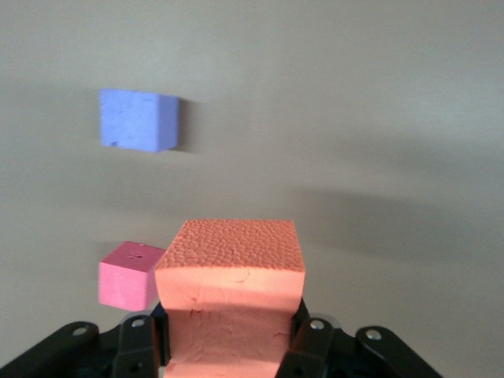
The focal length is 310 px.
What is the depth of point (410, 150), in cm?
34.1
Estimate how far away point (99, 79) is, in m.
0.36
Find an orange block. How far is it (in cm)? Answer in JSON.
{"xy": [232, 276], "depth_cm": 11.8}
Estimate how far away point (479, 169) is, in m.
0.34
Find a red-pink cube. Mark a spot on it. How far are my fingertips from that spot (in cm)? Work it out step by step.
Where the fingertips would meet: pixel (235, 307), depth ≈ 16.4 cm
Red-pink cube: pixel (127, 274), depth ≈ 36.2 cm
Forward = object depth - fingertip depth = 36.2 - 16.4 = 19.8 cm
Right of the fingertips ≈ -14.1 cm
Down from the fingertips ≈ 3.5 cm
Distance = √(forward² + right² + down²) = √(19.8² + (-14.1)² + 3.5²) = 24.6 cm
